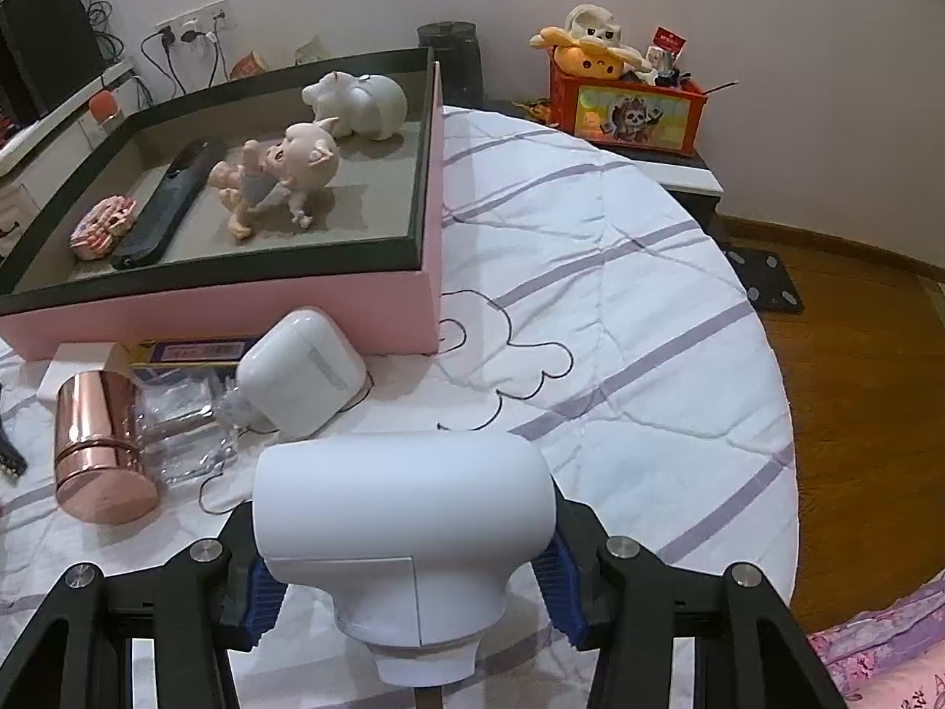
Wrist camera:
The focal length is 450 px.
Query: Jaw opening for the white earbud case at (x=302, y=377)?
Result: About 1.6 inches across.
